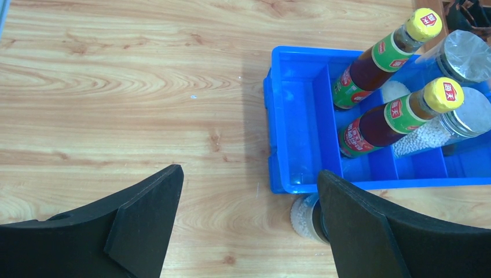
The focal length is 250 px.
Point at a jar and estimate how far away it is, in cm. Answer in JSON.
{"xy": [462, 124], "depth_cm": 27.1}
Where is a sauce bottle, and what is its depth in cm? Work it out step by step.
Location: (381, 61)
Opposite edges: (372, 46), (395, 71)
Apparent span = √((395 - 372)² + (71 - 46)²) = 34 px
Actual span ≈ 4.1 cm
Distance = focal length × actual span / apparent span = 250 × 4.1 / 34 = 30.1 cm
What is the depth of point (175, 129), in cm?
37.7
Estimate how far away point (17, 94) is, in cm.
35.4
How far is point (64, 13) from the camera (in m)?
0.395
